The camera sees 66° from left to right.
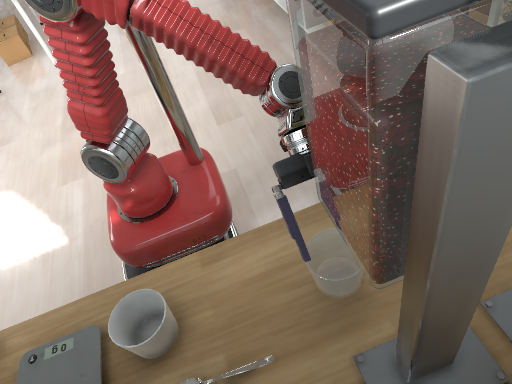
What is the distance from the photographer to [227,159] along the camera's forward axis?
94.13 inches

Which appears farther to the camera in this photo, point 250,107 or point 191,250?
point 250,107

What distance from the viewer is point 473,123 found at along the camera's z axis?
9.43 inches

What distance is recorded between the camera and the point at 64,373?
2.435 ft

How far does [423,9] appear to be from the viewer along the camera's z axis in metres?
0.216

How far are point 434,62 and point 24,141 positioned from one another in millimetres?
3441

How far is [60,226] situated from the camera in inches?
91.56

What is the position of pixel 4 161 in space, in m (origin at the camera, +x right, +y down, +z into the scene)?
(-1.895, -0.230, 2.941)

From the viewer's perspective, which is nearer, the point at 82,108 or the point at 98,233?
the point at 82,108

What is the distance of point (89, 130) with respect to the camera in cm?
83.8

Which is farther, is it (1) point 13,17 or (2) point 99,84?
(1) point 13,17

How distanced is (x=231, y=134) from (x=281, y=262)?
5.960 ft

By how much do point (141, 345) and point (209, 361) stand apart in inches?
5.02

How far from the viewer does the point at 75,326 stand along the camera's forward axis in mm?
827

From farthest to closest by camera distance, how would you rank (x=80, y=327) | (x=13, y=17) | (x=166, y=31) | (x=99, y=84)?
(x=13, y=17), (x=80, y=327), (x=99, y=84), (x=166, y=31)

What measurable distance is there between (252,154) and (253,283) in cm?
162.4

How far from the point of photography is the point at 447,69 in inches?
9.02

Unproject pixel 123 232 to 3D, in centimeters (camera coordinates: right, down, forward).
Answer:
(-34.4, 10.5, 101.3)

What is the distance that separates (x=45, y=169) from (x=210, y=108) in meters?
1.239

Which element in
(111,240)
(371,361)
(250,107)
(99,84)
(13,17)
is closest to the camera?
(371,361)

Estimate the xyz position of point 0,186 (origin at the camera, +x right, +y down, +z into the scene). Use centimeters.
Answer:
(-179.1, -3.9, 273.7)

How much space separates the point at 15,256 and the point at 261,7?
2979 millimetres

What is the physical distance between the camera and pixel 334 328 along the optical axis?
70.3 centimetres
